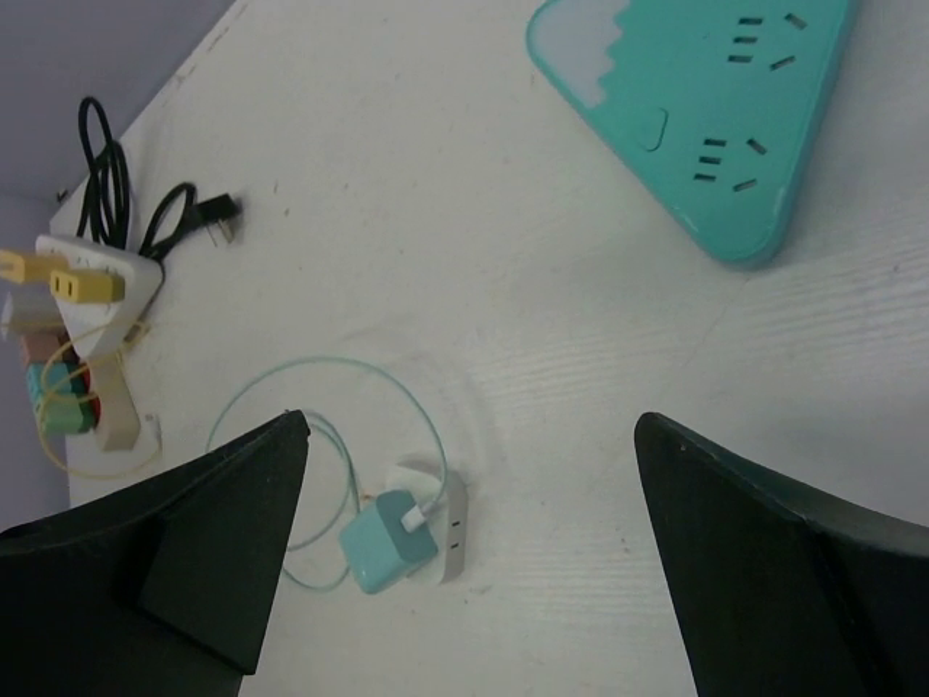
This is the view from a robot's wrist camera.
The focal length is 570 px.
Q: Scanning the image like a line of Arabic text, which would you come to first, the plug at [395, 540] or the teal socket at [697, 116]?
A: The teal socket.
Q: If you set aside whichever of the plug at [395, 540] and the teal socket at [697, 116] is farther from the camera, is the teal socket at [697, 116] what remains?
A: Yes.
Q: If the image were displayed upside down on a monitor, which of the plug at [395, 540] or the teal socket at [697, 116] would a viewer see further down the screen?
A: The teal socket.
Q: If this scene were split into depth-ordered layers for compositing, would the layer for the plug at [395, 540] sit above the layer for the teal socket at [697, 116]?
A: No.
